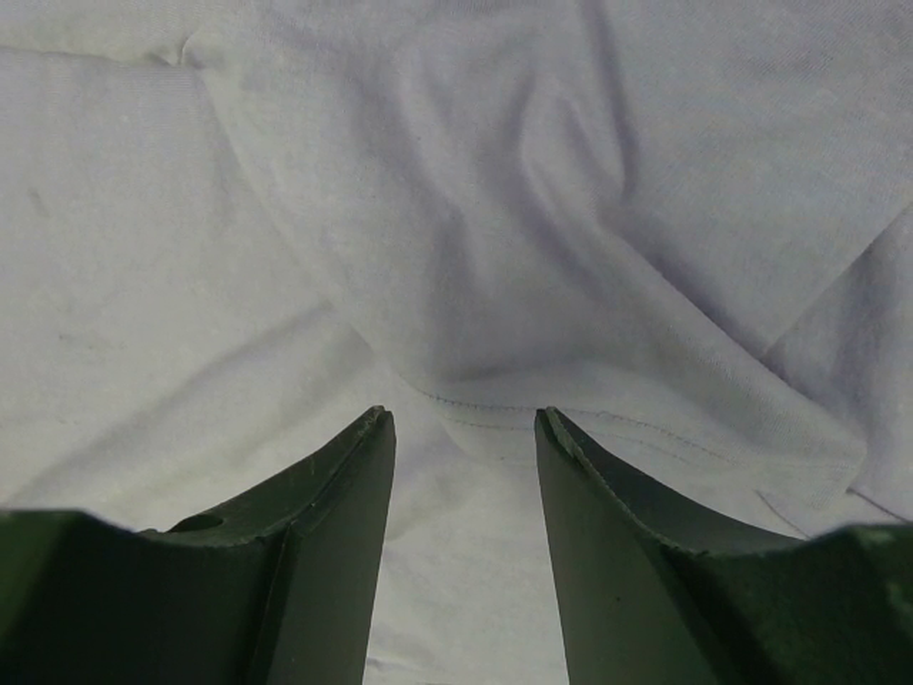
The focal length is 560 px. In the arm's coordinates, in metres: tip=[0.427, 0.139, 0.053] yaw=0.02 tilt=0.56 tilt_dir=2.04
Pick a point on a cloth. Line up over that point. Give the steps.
Cloth: pixel (290, 214)
Where the gripper would land: (496, 361)
Offset right in the image ~ -0.069 m
Offset up in the image ~ 0.045 m
Image right, in the arm's axes = (cos(yaw), sin(yaw)) = (cos(0.02), sin(0.02)) = (1.000, 0.020)
Image up, in the arm's axes = (-sin(yaw), cos(yaw)) = (-0.020, 1.000)
Move = offset right * image right + offset up * image up = -0.069 * (1.000, 0.020) + 0.045 * (-0.020, 1.000) = (-0.070, 0.044) m
New position = tip + move = (0.427, 0.139) + (-0.070, 0.044) = (0.357, 0.183) m
Distance to move = sqrt((-0.070)**2 + 0.044**2) = 0.083 m
Lined up before the move (within 0.02 m)? 0.083 >= 0.02, so no
